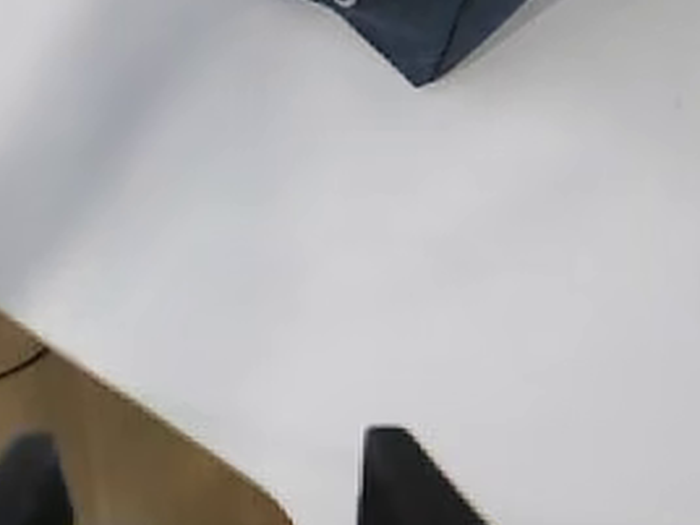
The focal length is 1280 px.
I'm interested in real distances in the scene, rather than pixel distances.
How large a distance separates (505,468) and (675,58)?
16.5cm

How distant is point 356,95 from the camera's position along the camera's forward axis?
49.2 cm

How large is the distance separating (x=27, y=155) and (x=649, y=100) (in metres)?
0.24

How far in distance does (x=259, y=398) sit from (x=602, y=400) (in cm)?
11.5

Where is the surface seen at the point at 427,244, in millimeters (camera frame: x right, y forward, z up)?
(27, 466, 7)

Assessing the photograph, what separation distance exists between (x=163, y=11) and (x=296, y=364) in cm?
16.3

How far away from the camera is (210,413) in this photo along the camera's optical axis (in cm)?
45.0

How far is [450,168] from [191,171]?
98 millimetres

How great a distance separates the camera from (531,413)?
0.44m

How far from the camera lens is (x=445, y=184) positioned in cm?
47.4

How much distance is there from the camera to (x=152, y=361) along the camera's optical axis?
18.11 inches

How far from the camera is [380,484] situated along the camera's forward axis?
106 mm

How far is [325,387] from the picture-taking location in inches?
17.69

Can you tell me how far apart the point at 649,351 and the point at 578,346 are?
0.074 feet

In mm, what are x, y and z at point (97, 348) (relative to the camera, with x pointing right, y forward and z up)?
(-92, 464, -32)

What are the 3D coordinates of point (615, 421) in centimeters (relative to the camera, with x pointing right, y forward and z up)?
(8.6, 43.5, -5.2)

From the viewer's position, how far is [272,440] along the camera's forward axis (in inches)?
17.49

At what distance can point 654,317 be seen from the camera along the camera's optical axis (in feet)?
1.47
